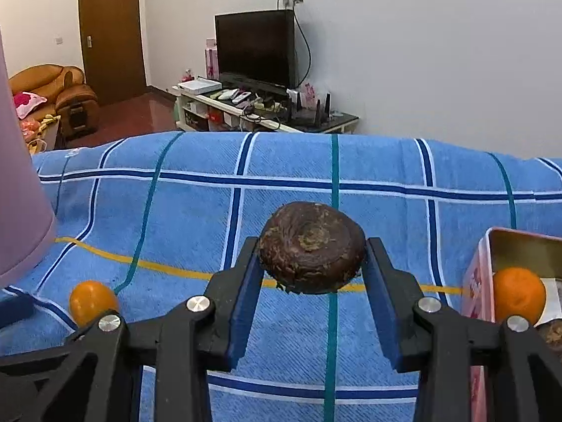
Which side of centre would the towel at (406, 202) appear on in a copy of this photo wrongly mirrored left-to-right once, left or right? Left
Should a centred tool travel towards or away from the right side of the frame to grab the towel at (406, 202)? Towards
